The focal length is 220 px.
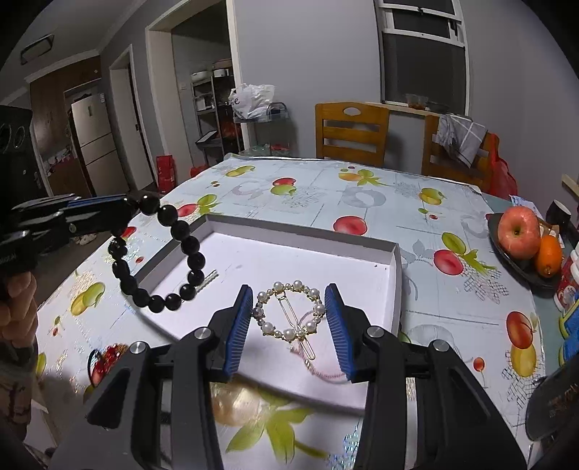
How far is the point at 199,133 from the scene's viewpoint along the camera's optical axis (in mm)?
2350

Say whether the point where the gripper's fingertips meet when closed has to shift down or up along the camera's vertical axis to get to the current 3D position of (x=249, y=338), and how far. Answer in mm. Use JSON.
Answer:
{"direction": "down", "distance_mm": 65}

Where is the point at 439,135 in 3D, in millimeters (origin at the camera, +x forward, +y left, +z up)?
(792, -724, 486)

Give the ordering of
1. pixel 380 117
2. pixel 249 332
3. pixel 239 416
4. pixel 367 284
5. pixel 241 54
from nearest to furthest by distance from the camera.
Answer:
pixel 239 416, pixel 249 332, pixel 367 284, pixel 380 117, pixel 241 54

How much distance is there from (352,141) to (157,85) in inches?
80.33

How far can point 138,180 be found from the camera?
9.107ft

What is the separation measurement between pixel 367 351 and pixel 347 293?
173mm

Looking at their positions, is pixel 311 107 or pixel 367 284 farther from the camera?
pixel 311 107

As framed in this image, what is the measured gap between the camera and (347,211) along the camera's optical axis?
384 millimetres

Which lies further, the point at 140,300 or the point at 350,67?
the point at 350,67

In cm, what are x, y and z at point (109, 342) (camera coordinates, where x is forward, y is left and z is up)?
(19.0, 22.4, -13.3)

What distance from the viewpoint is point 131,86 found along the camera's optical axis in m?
2.05

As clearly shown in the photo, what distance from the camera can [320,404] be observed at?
13.6cm

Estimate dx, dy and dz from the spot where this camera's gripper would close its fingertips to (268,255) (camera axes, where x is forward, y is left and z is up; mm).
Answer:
(173, 26, 12)

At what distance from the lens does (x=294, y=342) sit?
197 millimetres

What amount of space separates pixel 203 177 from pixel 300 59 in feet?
3.34

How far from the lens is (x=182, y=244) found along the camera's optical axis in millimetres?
139

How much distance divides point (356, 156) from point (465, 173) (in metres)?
0.60

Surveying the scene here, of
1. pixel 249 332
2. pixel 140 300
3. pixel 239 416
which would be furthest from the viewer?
pixel 249 332

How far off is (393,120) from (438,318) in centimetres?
119.2

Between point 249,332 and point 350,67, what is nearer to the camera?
point 249,332

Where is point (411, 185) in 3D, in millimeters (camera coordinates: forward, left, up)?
(452, -289, 120)

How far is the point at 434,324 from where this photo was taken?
18.9 centimetres

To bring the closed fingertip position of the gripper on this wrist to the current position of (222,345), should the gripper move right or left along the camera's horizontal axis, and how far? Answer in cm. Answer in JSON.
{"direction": "left", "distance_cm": 2.5}

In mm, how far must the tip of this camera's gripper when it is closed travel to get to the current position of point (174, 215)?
89

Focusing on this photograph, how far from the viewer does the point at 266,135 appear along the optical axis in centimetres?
143.8

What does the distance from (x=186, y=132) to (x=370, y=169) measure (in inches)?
93.87
